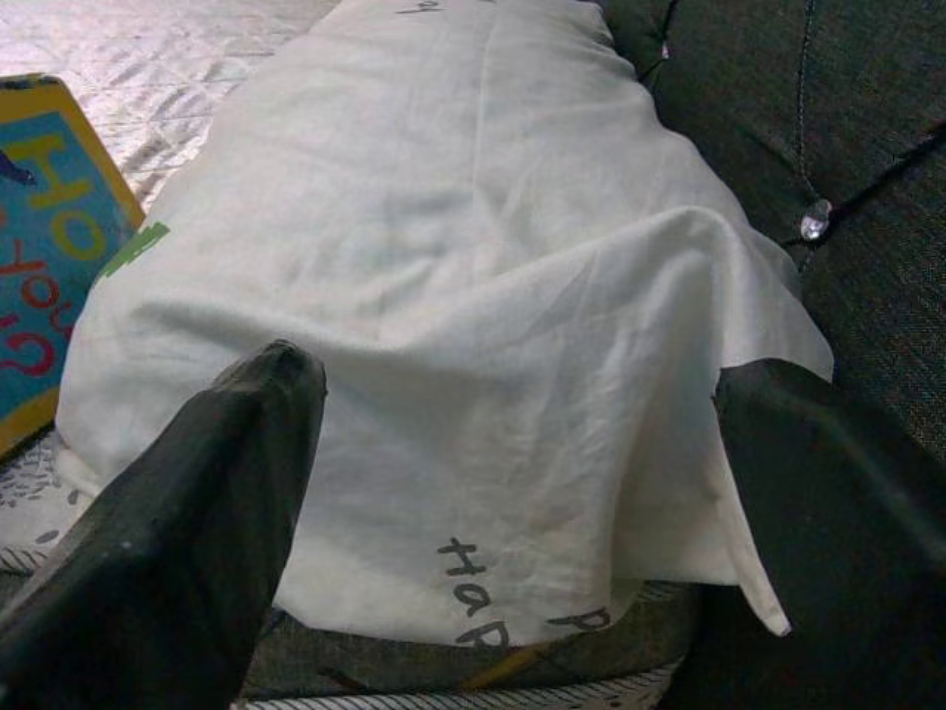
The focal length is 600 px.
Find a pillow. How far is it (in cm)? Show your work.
Position in the image: (445, 198)
Endpoints: (79, 323), (810, 323)
Apparent size = 810 - 79 = 731 px
Physical size ≈ 29.9 cm
Distance from the camera = focal length * physical size / apparent size = 600 * 29.9 / 731 = 24.5 cm
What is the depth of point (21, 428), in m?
0.298
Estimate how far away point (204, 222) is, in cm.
26.4
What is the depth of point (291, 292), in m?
0.229
